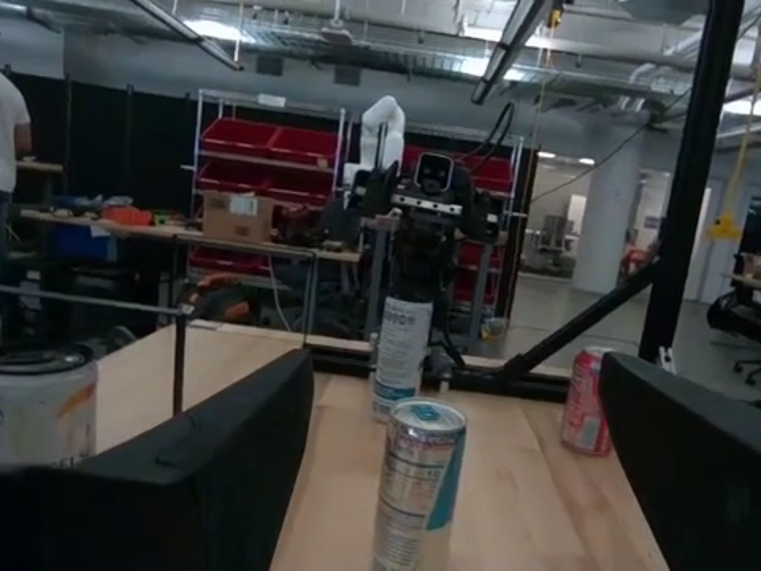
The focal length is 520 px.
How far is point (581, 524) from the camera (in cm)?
46.8
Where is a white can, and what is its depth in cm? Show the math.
Location: (420, 475)
Edges: (379, 481), (457, 491)
Apparent span = √((457 − 379)² + (491 − 481)²) = 79 px
Physical span ≈ 5.2 cm
Depth = focal length × physical span / apparent span = 520 × 5.2 / 79 = 34.2 cm
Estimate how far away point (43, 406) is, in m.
0.270
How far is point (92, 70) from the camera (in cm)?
463.3
